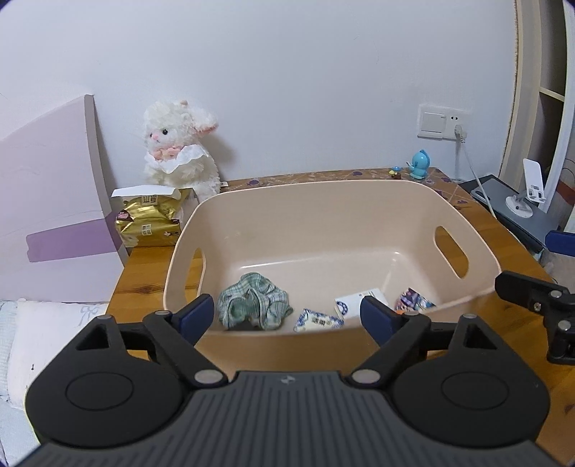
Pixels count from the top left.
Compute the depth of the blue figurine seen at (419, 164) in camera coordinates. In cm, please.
58.8 centimeters.
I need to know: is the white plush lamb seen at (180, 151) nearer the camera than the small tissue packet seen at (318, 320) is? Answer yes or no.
No.
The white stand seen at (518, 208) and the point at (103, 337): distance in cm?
85.7 centimeters.
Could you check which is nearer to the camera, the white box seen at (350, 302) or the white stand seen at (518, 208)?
The white box.
